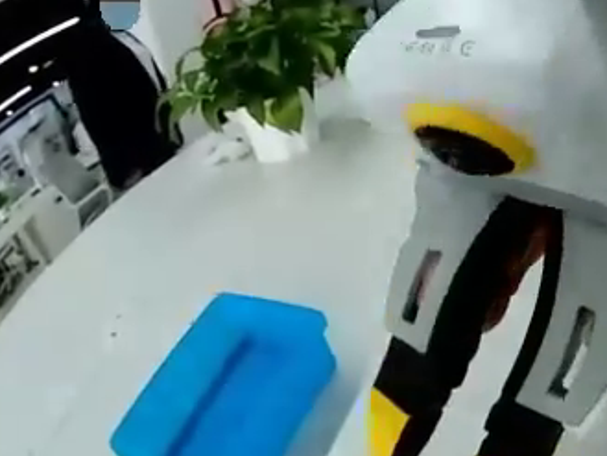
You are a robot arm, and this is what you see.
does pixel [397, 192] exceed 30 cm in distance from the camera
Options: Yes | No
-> Yes
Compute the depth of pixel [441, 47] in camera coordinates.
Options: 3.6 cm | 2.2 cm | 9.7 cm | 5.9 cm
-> 5.9 cm
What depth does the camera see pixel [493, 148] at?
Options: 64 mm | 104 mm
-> 64 mm
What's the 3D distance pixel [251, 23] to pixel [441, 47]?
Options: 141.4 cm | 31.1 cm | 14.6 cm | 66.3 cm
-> 66.3 cm
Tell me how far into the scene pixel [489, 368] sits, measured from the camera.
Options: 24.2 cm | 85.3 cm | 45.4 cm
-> 24.2 cm
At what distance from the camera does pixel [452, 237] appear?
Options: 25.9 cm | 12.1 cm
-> 12.1 cm
